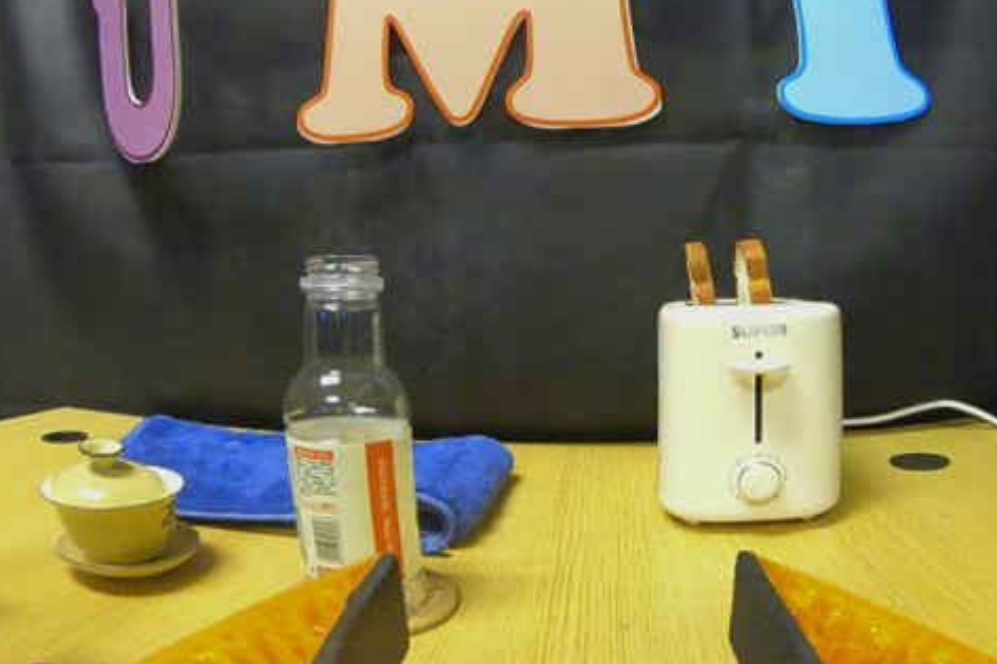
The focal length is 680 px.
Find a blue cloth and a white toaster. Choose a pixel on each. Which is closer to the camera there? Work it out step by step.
Blue cloth: at (222, 458), depth ≈ 44.5 cm
White toaster: at (747, 353), depth ≈ 39.6 cm
Comparison: 39.6 < 44.5
Closer to the camera: white toaster
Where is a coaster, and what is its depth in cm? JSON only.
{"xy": [186, 538], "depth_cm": 30.9}
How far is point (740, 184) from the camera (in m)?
0.609
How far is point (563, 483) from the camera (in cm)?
53.0
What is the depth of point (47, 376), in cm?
65.7
